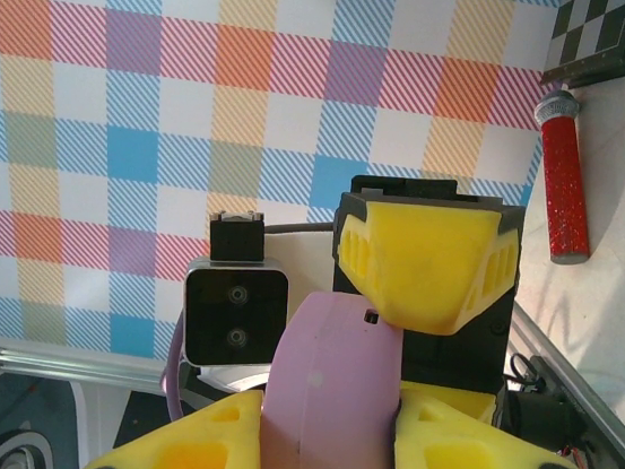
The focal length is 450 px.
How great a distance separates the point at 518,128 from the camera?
0.703 m

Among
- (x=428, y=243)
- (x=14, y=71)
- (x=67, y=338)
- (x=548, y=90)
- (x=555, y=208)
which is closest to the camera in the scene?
(x=428, y=243)

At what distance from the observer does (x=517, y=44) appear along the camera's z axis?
2.198 feet

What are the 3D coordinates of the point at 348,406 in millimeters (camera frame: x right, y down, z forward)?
(6, 30, 77)

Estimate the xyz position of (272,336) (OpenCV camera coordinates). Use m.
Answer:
(-0.016, 0.042, 0.180)

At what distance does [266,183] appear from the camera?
75.4 centimetres

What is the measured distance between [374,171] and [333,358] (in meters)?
0.674

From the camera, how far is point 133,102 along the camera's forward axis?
731 mm

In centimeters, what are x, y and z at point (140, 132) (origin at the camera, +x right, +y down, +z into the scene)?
(-28.5, -16.8, 74.4)

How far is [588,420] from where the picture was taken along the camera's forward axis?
0.450 m

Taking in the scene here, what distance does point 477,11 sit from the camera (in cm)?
66.2

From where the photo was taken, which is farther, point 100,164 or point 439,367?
point 100,164

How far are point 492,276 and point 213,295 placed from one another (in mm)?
107

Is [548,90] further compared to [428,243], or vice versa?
[548,90]

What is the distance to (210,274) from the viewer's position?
0.173m

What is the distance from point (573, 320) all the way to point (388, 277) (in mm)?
514

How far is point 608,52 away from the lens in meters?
0.457

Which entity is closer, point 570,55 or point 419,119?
point 570,55

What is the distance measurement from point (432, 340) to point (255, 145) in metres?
0.613

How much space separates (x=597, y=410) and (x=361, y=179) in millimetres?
431

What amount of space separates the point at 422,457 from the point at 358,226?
0.069 meters

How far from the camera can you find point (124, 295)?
2.732 ft

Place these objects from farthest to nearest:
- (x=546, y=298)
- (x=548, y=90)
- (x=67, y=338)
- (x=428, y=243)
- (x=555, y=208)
(x=67, y=338) > (x=548, y=90) > (x=546, y=298) > (x=555, y=208) > (x=428, y=243)
